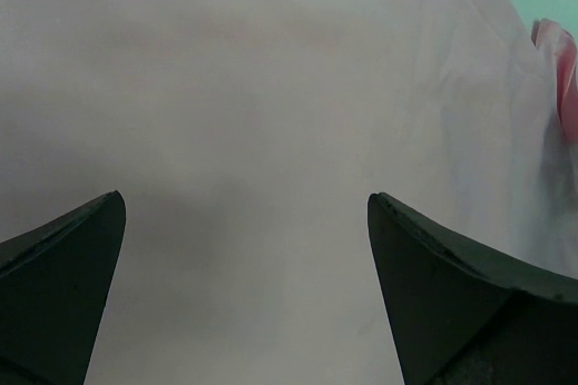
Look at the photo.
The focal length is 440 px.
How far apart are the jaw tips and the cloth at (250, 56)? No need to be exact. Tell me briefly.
My estimate: 10 centimetres.

